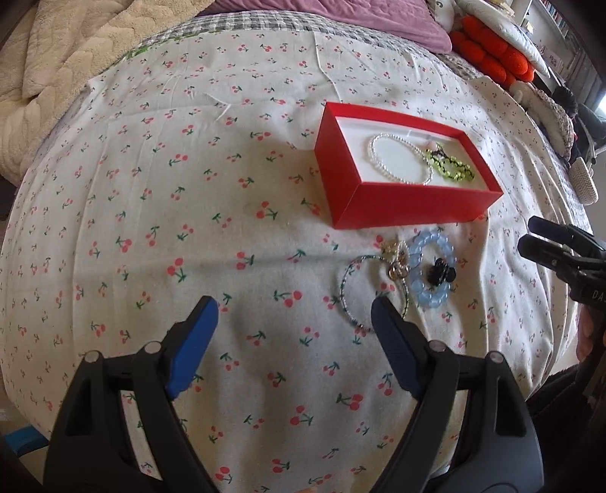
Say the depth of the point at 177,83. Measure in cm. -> 21.9 centimetres.
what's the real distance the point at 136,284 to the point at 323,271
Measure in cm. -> 13.7 centimetres.
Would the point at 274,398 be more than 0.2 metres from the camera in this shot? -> No.
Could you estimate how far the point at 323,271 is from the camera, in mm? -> 169 millimetres.
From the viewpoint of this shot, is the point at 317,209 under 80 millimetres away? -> No.
